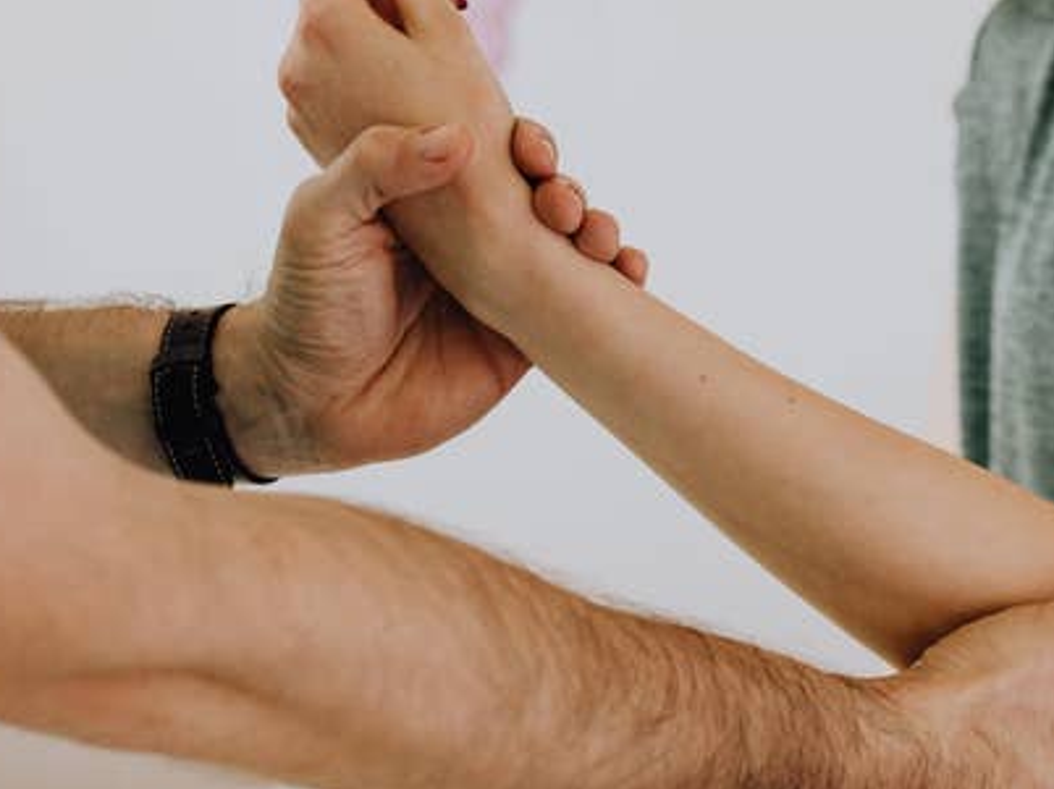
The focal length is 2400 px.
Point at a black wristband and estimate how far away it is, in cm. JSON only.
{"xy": [192, 402], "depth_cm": 88.9}
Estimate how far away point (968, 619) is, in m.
0.792
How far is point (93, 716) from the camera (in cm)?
59.0
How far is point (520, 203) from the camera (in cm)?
81.7
